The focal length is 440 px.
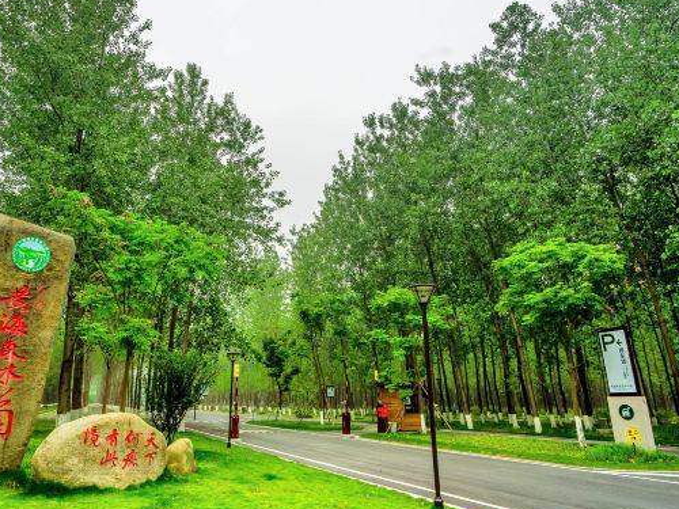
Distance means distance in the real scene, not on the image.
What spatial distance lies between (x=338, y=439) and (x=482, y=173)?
52.2ft

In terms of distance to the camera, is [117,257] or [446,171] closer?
[117,257]

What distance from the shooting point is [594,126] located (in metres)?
22.5

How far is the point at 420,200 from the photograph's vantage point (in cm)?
2721

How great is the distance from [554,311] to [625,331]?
2299mm

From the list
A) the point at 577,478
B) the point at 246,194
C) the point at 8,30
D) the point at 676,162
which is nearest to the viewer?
the point at 577,478

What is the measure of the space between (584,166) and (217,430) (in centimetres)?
2528

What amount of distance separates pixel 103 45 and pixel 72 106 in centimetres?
462

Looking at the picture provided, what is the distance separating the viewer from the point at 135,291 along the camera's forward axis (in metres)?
14.7

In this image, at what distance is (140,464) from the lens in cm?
825

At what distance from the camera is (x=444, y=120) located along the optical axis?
2822 centimetres

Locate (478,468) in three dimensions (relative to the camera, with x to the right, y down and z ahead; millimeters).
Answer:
(4077, 6370, 13595)

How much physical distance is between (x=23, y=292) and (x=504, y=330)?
89.2 ft

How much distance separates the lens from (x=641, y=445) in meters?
15.0

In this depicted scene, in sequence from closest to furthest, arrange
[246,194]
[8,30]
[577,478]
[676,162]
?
[577,478] → [8,30] → [676,162] → [246,194]

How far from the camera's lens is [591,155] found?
21015mm

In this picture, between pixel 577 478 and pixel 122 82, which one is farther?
pixel 122 82

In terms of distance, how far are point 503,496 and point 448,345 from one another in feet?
72.2

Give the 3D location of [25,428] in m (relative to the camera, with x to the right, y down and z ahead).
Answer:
(-5.89, 3.25, 7.84)

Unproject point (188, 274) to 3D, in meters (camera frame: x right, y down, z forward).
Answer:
(-5.13, 0.68, 14.49)

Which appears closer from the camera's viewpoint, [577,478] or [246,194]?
[577,478]

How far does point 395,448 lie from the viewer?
1908cm

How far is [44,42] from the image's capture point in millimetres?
15759
